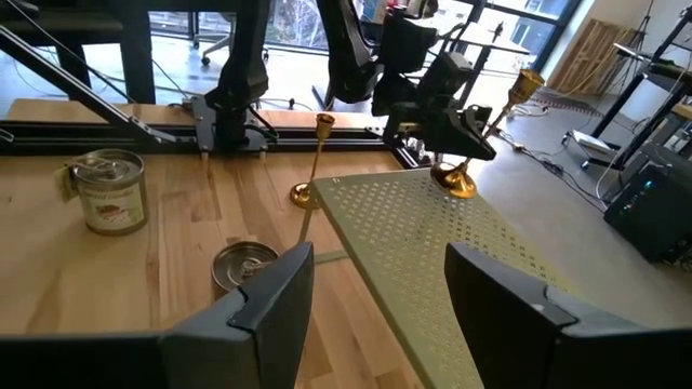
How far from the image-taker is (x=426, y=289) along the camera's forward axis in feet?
1.091

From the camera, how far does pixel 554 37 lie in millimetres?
4954

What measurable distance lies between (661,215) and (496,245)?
8.754ft

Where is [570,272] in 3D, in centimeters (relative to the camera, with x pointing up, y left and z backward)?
(-46.2, -127.0, -202.7)

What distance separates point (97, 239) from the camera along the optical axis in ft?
1.510

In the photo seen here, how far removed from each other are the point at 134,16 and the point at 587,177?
3.531 metres

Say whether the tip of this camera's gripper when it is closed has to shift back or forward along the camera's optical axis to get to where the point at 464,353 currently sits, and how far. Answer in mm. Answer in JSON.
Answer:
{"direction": "forward", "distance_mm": 174}

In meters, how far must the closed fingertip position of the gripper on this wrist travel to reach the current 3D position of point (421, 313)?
0.222

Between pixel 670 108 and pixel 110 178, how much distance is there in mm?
3583

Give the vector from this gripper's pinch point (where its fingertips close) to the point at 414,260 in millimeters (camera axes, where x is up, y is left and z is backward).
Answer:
(-50, -53, -250)

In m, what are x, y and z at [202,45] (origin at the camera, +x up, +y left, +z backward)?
(1.409, 1.429, -3.303)

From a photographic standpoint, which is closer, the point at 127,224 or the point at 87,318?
the point at 87,318

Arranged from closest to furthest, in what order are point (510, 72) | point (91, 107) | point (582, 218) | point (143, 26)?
point (91, 107)
point (143, 26)
point (582, 218)
point (510, 72)

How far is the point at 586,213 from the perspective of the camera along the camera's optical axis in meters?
2.637

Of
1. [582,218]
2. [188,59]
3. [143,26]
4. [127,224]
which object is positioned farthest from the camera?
[188,59]

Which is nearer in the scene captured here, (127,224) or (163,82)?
(127,224)

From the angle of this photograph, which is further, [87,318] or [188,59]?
[188,59]

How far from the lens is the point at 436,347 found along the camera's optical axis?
0.284 m

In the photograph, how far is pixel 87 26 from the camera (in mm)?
840

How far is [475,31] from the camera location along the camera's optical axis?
9.634 ft

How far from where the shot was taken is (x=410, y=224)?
0.404m

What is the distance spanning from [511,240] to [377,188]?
0.175m

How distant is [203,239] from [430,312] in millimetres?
347

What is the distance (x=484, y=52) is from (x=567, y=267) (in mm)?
1978

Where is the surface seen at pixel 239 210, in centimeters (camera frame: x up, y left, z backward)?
(-2.6, 18.4, -56.7)

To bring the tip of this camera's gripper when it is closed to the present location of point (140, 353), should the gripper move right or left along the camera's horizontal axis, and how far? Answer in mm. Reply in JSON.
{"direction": "left", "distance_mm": 31}

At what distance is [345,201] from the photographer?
0.406 m
